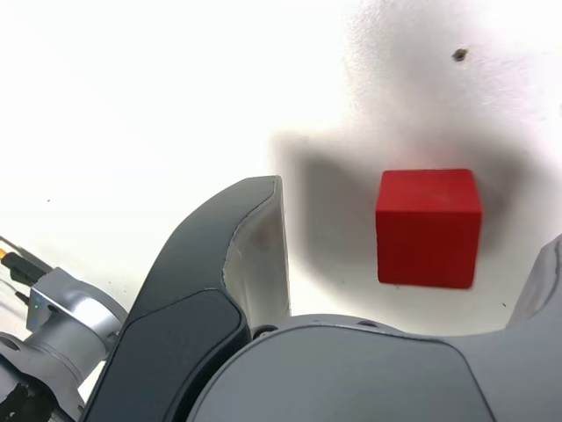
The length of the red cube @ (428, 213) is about 55 mm.
